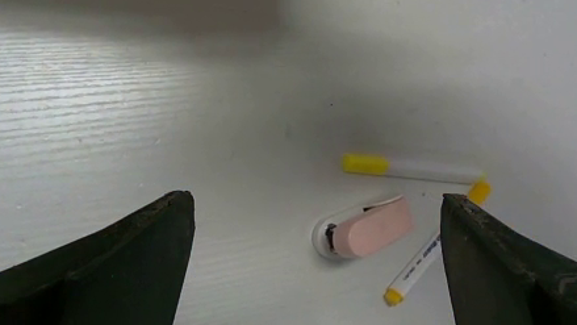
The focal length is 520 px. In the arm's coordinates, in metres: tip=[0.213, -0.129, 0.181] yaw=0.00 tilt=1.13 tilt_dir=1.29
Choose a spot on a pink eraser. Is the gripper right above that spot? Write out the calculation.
Pink eraser: at (373, 229)
Going straight down, the gripper lands at: (174, 219)
Gap right in the picture ~ 0.111 m
Gap up in the picture ~ -0.005 m
Picture right, in the arm's axes = (cos(yaw), sin(yaw)) = (cos(0.00), sin(0.00)) = (1.000, 0.000)
Picture up, in the arm's axes = (-sin(yaw), cos(yaw)) = (0.000, 1.000)
Move = gap right * picture right + gap up * picture up = 0.111 * (1.000, 0.000) + (-0.005) * (0.000, 1.000) = (0.111, -0.005) m
New position = tip + move = (0.213, -0.129) + (0.111, -0.005) = (0.324, -0.134) m
Length of the move = sqrt(0.111**2 + (-0.005)**2) = 0.111 m
Lined up (within 0.02 m)? 0.111 >= 0.02, so no
